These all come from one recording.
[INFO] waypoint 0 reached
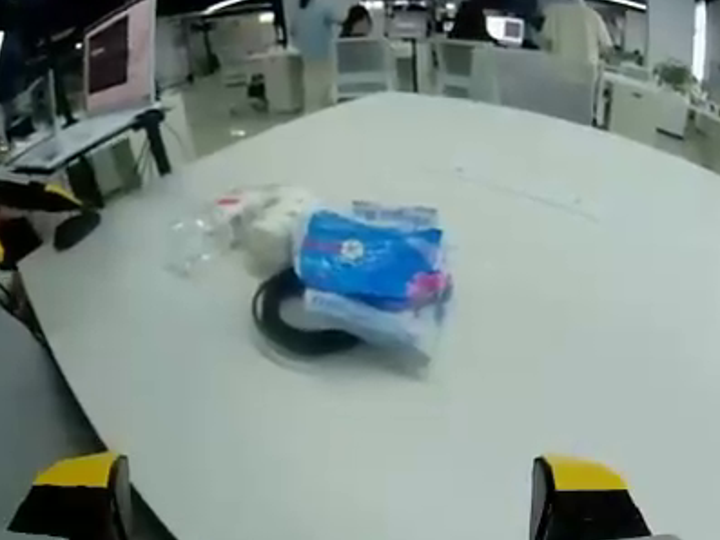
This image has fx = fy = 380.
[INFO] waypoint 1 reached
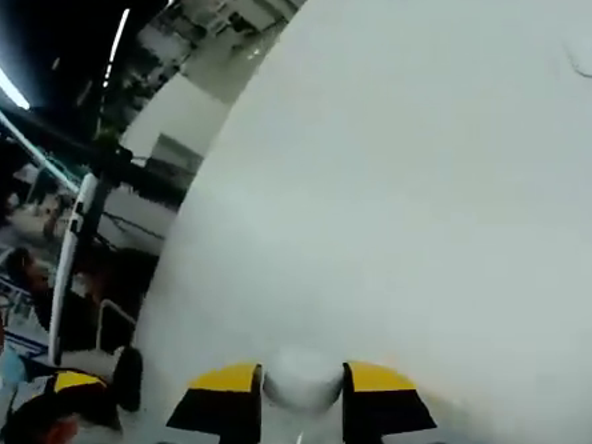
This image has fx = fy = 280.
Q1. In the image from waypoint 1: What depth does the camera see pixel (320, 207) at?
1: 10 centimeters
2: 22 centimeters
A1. 2

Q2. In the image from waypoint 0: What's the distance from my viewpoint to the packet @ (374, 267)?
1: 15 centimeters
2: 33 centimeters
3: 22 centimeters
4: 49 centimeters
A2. 2

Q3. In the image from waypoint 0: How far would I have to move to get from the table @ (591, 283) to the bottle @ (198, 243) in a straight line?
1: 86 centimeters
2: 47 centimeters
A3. 2

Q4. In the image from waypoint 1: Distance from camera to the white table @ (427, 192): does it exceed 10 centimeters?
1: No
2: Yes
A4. 2

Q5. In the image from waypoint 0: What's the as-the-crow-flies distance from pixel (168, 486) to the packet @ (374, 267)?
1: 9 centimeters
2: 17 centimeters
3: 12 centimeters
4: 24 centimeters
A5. 4

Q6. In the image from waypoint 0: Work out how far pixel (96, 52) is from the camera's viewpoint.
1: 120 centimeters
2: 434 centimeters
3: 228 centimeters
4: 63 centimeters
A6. 4

